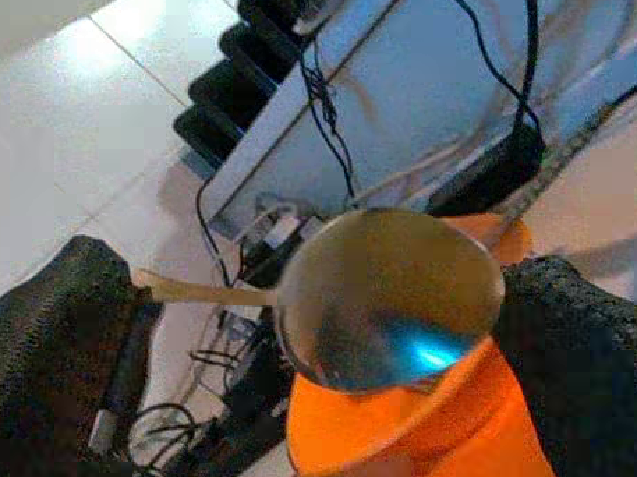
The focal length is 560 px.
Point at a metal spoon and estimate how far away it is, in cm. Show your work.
Pixel: (390, 297)
Endpoints: (308, 239), (350, 392)
Span in pixels = √((350 - 308)² + (392 - 239)²) = 159 px
True span ≈ 2.9 cm
Distance = focal length × true span / span in pixels = 560 × 2.9 / 159 = 10.2 cm
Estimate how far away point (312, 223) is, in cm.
70.3
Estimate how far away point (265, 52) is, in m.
0.723
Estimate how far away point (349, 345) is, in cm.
9.7
